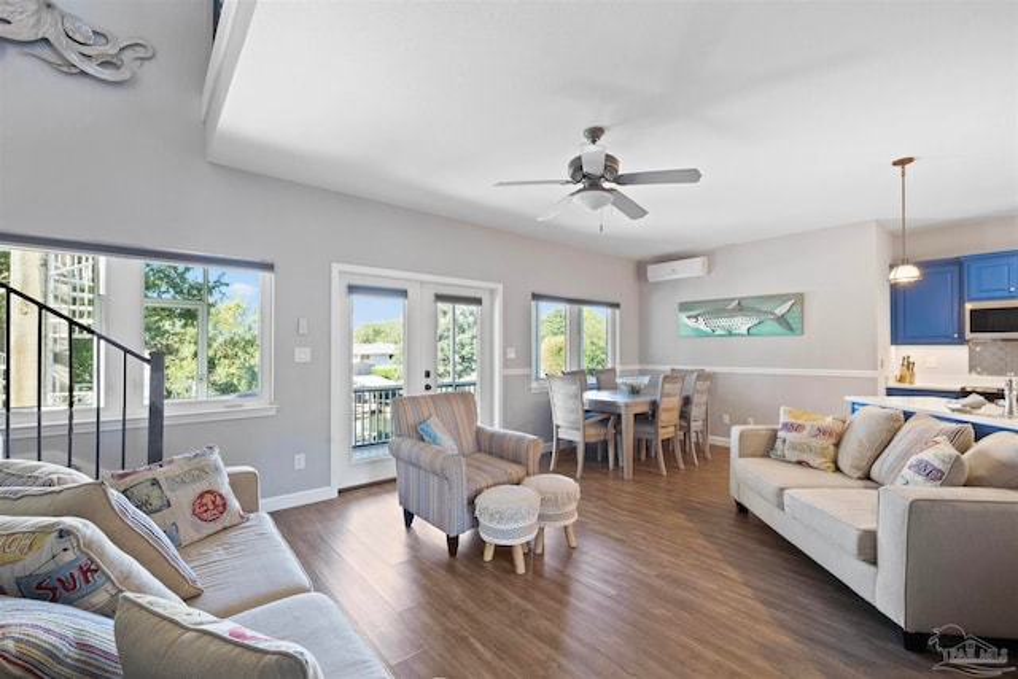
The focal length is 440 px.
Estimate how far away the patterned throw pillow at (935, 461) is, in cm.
211.7
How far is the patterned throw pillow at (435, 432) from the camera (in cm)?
300.4
